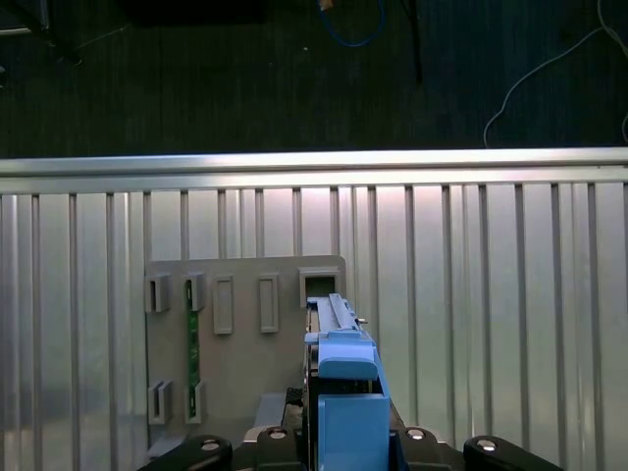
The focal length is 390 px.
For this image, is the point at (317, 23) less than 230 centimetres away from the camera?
yes
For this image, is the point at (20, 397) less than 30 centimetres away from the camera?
no
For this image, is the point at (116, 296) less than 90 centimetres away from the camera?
yes
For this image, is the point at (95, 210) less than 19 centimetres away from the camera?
no
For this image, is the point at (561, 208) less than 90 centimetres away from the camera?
yes
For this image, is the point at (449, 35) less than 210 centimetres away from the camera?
yes
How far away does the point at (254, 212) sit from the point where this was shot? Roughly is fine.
I'd estimate 41 centimetres.
